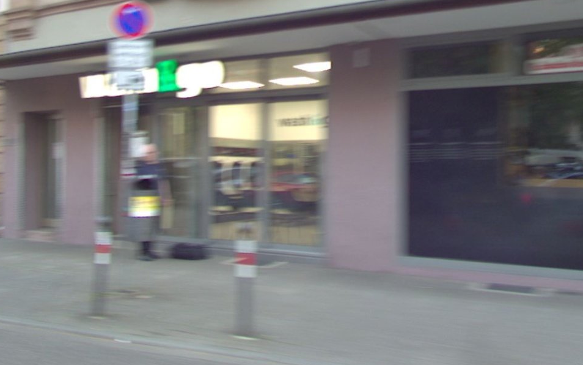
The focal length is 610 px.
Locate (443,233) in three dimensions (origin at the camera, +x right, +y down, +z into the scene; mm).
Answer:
(1881, 609, 7548)

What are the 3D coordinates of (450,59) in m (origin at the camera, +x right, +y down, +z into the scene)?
(2.89, -2.17, 11.02)

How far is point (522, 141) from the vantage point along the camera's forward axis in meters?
7.01

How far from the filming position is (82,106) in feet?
35.1

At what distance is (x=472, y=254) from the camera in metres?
7.41

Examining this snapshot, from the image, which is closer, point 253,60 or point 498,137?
point 498,137

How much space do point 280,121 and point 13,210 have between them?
20.2ft

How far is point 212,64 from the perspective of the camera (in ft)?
28.4

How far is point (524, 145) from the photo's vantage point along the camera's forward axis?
278 inches

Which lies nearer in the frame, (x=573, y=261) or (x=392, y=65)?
(x=573, y=261)

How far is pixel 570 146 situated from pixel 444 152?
677 centimetres

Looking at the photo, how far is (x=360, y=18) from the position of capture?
742 centimetres

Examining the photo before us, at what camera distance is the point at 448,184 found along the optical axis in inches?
296

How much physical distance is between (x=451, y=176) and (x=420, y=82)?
1206 mm

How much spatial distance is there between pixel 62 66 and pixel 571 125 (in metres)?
10.2

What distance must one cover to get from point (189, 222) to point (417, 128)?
416 centimetres

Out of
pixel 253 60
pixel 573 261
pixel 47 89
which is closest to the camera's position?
pixel 573 261

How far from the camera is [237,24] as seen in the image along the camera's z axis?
25.2ft

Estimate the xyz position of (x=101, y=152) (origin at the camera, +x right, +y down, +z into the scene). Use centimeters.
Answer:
(-328, -51, 1051)

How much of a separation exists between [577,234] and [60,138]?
9296 mm

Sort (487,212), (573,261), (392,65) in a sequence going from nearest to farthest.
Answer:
(573,261) → (487,212) → (392,65)

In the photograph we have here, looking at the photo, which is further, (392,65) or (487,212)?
(392,65)

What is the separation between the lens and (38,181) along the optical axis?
1192cm
